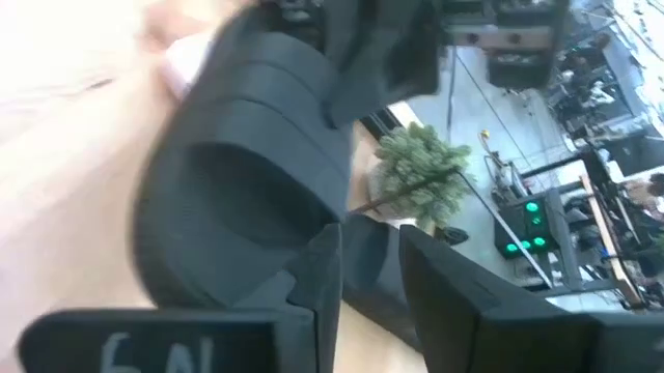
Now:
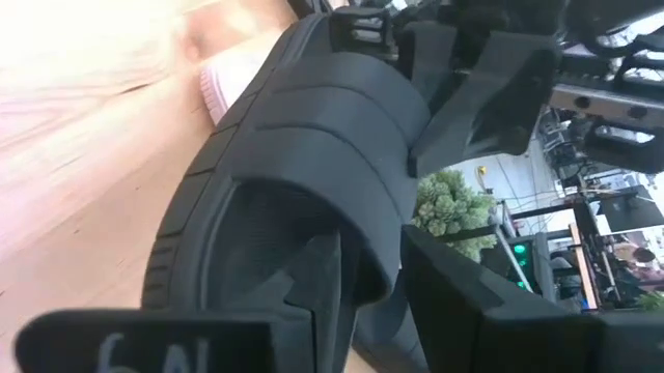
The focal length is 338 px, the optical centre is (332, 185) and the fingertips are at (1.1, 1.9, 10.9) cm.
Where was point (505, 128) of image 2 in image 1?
[413, 73]
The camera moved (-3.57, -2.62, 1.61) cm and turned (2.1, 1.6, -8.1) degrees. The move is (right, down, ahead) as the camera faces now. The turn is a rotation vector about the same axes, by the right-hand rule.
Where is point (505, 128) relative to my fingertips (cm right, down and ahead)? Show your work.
Match in image 1: (413, 73)
Lens distortion: small
Without the rotation = (413, 73) rotated by (-2.1, -1.6, 8.1) degrees = (416, 99)
Disparity in x = 416 - 505 = -89 px
Pixels from centre = 416 - 332 = 84 px
Depth = (focal length * move right - pixels from centre * move ahead) / disparity = (338 * (-3.57) - 84 * 1.61) / (-89) = (-1206.66 - 135.24) / (-89) = -1341.9 / (-89) = 15.1 cm
Right of the camera = (x - centre x) * depth / focal length = (505 - 332) * 15.1 / 338 = 7.7 cm
Down from the camera = (y - centre y) * depth / focal length = (128 - 185) * 15.1 / 338 = -2.5 cm
Offset = (right, down, depth) - fingertips = (7.7, -2.5, 15.1) - (1.1, 1.9, 10.9) = (6.6, -4.4, 4.2) cm
Is that point where the fingertips would close? no
